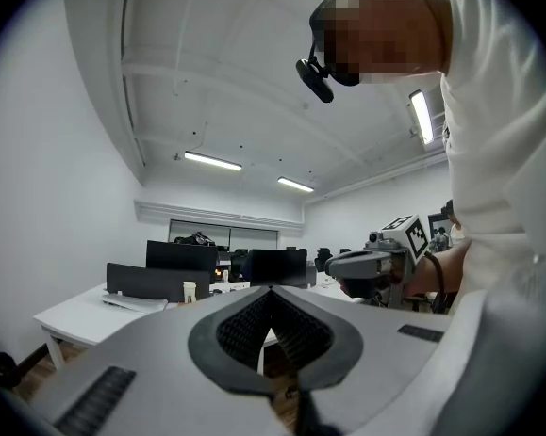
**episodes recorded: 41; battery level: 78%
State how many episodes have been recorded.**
41 episodes

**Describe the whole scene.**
This is a wide-angle view of a white-walled office with light-coloured desks, dark screens or panels and lit ceiling lights. A dark gripper's jaws are at the bottom centre. A person in a white top with a blurred face leans in from the right, near another device carrying black-and-white marker patterns.

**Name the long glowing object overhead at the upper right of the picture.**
A ceiling light

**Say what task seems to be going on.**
Handling gripper devices at a desk

**As seen in the photo, which lies farther from the camera: the point at 194,142 or the point located at 142,281?**
point at 194,142

